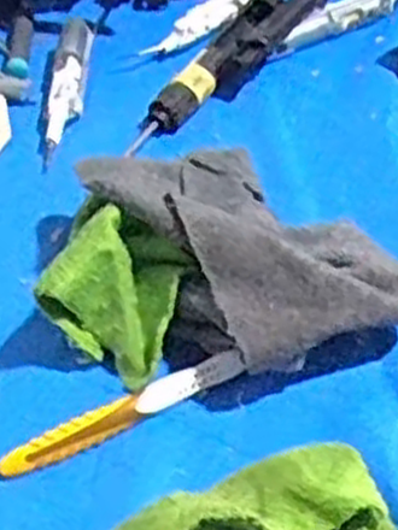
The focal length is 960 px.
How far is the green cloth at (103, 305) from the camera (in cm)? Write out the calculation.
Edge pixels: (39, 275), (162, 355)
True size: about 6.6 cm
Apparent size = sqrt((162 - 39)^2 + (355 - 275)^2) = 147 px
Distance from the camera = focal length * true size / apparent size = 960 * 6.6 / 147 = 43.1 cm
